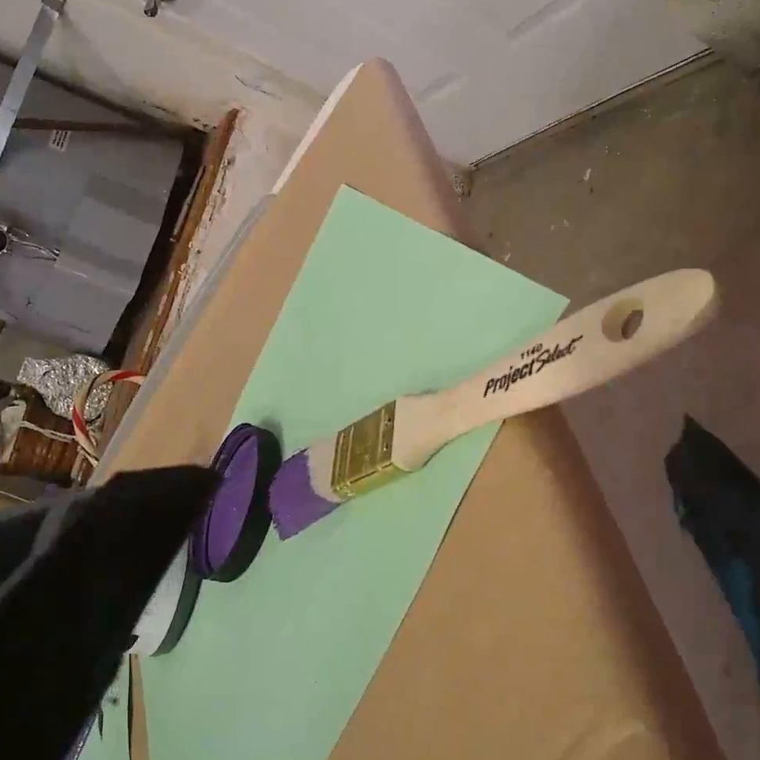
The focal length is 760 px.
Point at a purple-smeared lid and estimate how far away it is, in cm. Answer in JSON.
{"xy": [232, 532], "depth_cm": 33.0}
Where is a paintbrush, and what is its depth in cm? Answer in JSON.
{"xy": [627, 328], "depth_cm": 18.1}
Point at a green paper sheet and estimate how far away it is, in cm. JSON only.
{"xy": [392, 312], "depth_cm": 29.8}
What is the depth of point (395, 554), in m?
0.231
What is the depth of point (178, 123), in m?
1.992
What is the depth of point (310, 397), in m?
0.333
